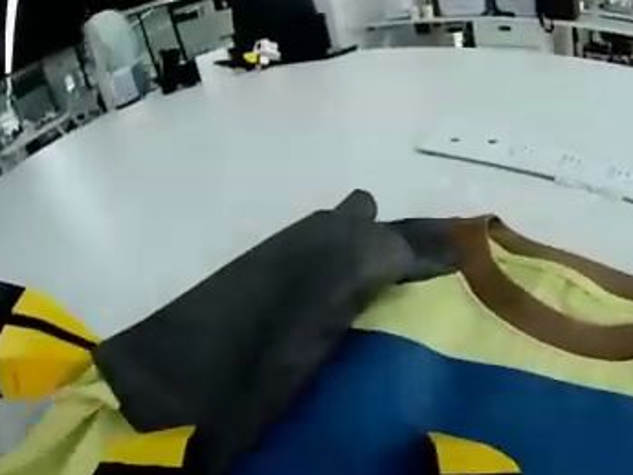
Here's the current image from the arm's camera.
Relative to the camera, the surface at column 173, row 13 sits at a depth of 4246 millimetres.
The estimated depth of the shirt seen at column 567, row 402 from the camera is 108 millimetres.
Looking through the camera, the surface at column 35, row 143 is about 3879 millimetres away.
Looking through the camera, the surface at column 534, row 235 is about 199 millimetres away.
